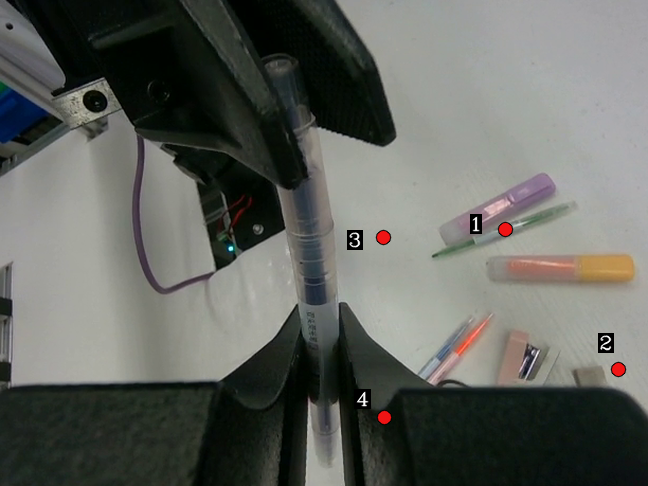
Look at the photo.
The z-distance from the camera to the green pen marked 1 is 41.3 cm.
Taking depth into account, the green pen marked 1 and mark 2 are 15.4 cm apart.
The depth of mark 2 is 34.3 cm.
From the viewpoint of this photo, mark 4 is 4.1 cm away.
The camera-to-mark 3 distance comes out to 46.6 cm.
